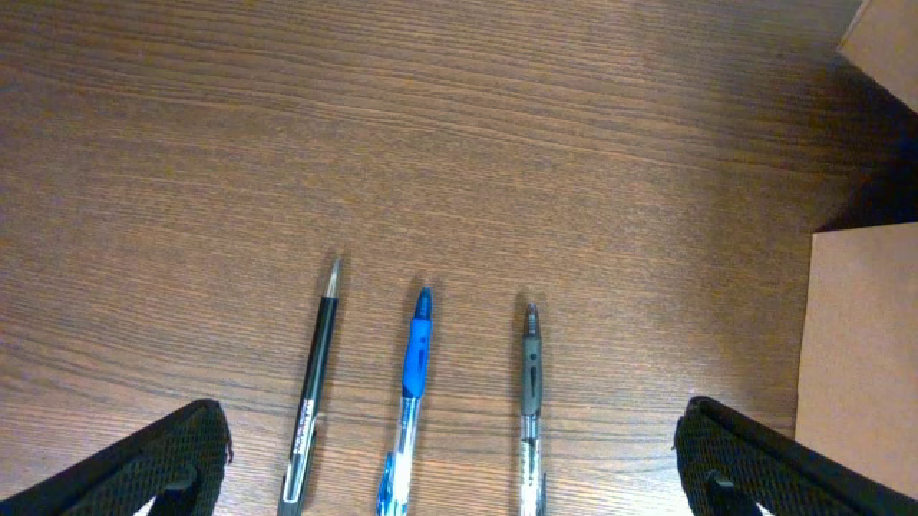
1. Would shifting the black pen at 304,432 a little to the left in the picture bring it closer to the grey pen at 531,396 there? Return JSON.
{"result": "no"}
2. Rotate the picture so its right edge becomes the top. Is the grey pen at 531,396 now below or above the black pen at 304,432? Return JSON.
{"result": "above"}
